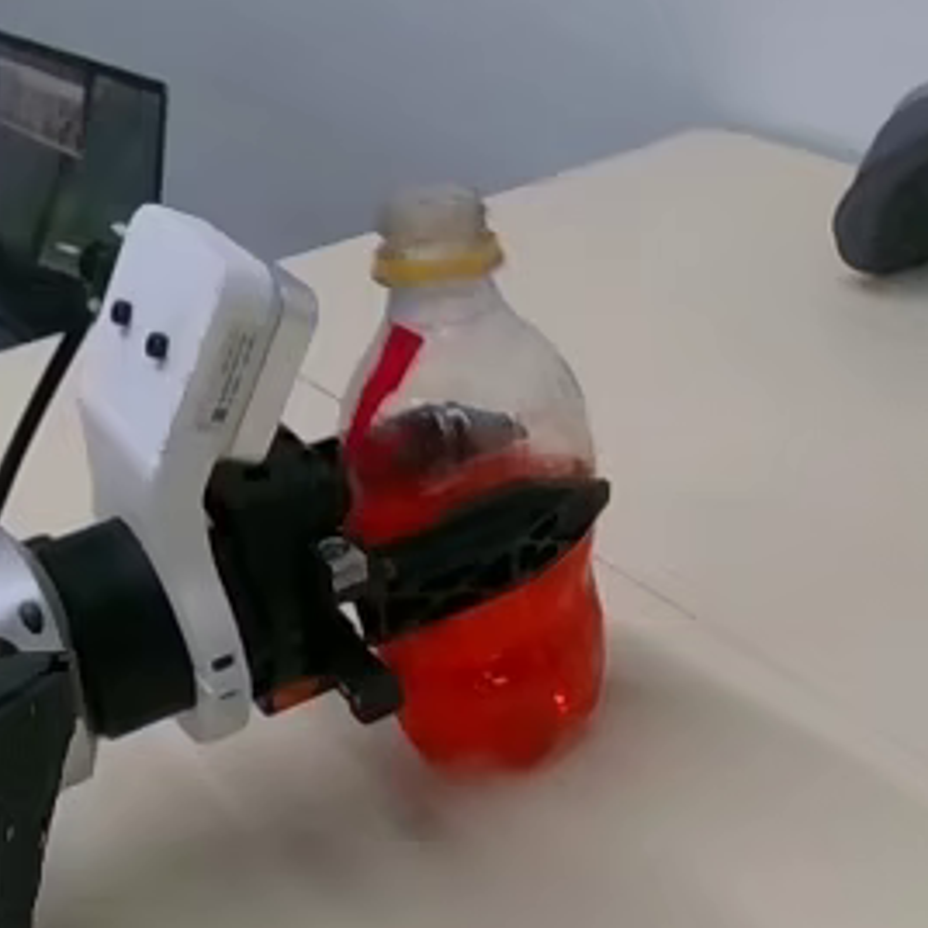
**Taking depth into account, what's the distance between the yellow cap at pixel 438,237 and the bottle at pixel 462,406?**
It comes to 38 mm.

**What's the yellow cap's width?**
Just about 25 mm.

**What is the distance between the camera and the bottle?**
Close to 309 mm.

